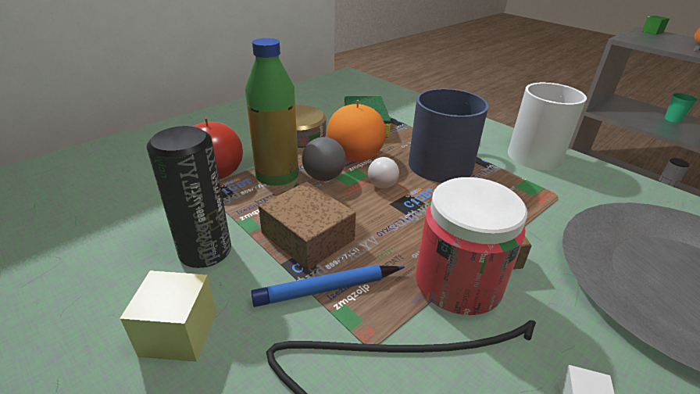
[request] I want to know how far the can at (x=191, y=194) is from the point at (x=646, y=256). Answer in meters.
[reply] Approximately 0.466 metres.
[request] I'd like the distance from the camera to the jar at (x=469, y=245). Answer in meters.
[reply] I'd estimate 0.328 metres.
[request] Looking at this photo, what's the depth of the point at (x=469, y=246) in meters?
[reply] Its depth is about 0.327 metres.
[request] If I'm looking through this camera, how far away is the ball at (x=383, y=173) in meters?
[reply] I'd estimate 0.511 metres.
